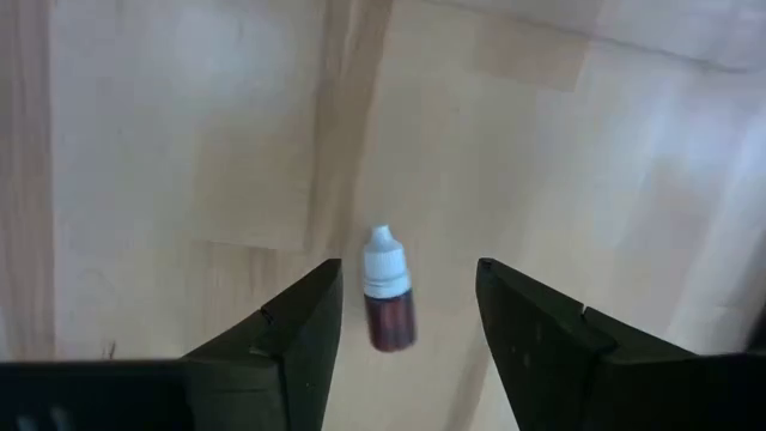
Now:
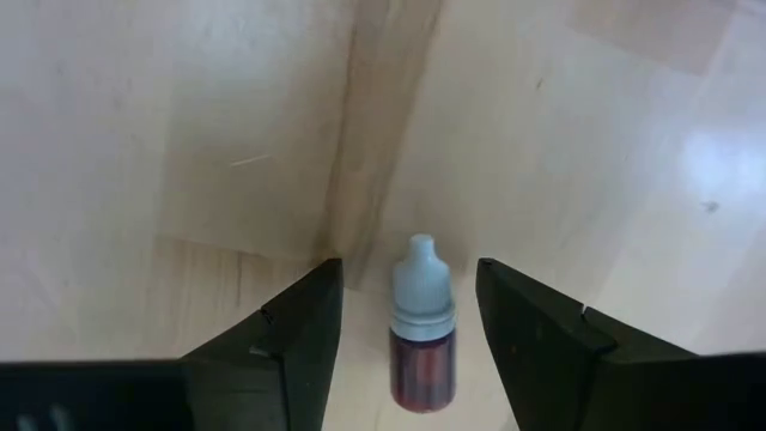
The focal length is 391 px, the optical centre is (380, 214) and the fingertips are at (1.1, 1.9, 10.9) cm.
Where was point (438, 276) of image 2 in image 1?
[392, 249]
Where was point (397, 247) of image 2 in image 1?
[364, 233]
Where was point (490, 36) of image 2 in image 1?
[415, 79]
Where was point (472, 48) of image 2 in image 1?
[404, 88]
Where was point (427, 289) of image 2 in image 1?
[389, 262]
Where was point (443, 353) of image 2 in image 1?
[401, 302]
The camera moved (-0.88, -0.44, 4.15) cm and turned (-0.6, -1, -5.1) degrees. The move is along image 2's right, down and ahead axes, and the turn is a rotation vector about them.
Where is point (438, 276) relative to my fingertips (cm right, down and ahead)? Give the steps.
In image 1: (392, 249)
Lens distortion: small
Corrected for the turn = (392, 249) rotated by (0.6, 1, 5.1) degrees = (396, 246)
Disparity in x = 396 - 438 = -42 px
Pixels from centre = 396 - 380 = 16 px
Depth = (focal length * move right - pixels from centre * move ahead) / disparity = (391 * (-0.88) - 16 * 4.15) / (-42) = (-344.08 - 66.4) / (-42) = -410.48 / (-42) = 9.8 cm
Right of the camera = (x - centre x) * depth / focal length = (438 - 380) * 9.8 / 391 = 1.5 cm
Down from the camera = (y - centre y) * depth / focal length = (276 - 214) * 9.8 / 391 = 1.6 cm
From the fingertips = (right, down, depth) - fingertips = (1.5, 1.6, 9.8) - (1.1, 1.9, 10.9) = (0.4, -0.3, -1.1) cm
Is that point where the fingertips would close? yes
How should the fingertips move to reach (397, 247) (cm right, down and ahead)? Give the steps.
In image 1: (364, 233)
Lens distortion: small
Corrected for the turn = (364, 233) rotated by (0.6, 1, 5.1) degrees = (369, 228)
Disparity in x = 369 - 397 = -28 px
Pixels from centre = 369 - 380 = -11 px
Depth = (focal length * move right - pixels from centre * move ahead) / disparity = (391 * (-0.88) - (-11) * 4.15) / (-28) = (-344.08 - (-45.65)) / (-28) = -298.43 / (-28) = 10.7 cm
Right of the camera = (x - centre x) * depth / focal length = (397 - 380) * 10.7 / 391 = 0.5 cm
Down from the camera = (y - centre y) * depth / focal length = (247 - 214) * 10.7 / 391 = 0.9 cm
From the fingertips = (right, down, depth) - fingertips = (0.5, 0.9, 10.7) - (1.1, 1.9, 10.9) = (-0.6, -1.0, -0.2) cm
Is that point where the fingertips would close? maybe
